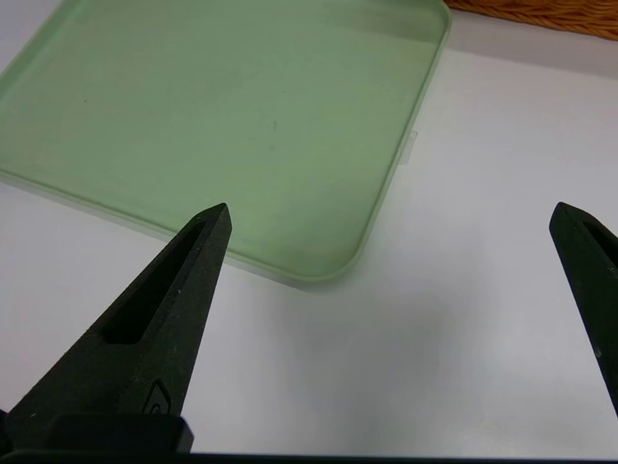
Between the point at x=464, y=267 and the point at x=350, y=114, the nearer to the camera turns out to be the point at x=464, y=267.
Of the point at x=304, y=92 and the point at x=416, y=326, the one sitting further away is the point at x=304, y=92.
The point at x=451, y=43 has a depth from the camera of 338 millimetres.
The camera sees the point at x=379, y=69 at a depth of 339 millimetres.
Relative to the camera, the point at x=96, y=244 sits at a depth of 332 millimetres.
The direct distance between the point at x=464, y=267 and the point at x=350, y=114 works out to 149 millimetres.
